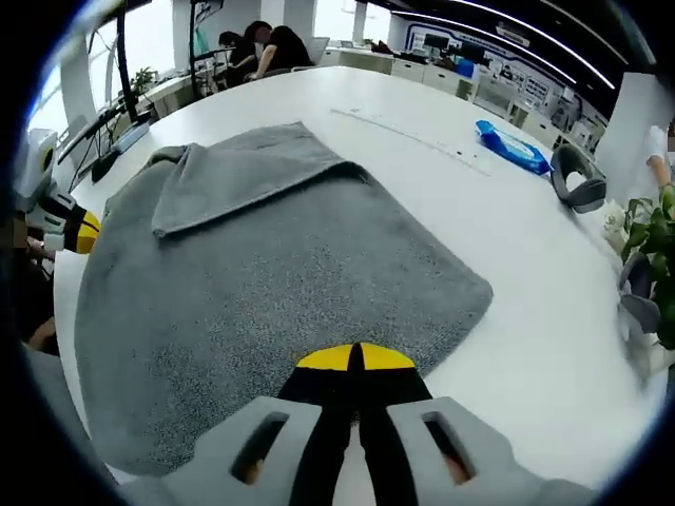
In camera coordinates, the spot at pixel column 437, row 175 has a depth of 24.3 centimeters.
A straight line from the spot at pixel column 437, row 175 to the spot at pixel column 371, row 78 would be 63.7 centimeters long.
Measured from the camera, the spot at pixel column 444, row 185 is 23.2 centimeters away.
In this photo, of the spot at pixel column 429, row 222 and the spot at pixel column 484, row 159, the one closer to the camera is the spot at pixel column 429, row 222.
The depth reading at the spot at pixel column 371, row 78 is 62.5 centimeters.
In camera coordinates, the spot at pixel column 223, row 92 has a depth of 48.1 centimeters.
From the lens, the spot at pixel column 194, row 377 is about 8.9 centimeters away.
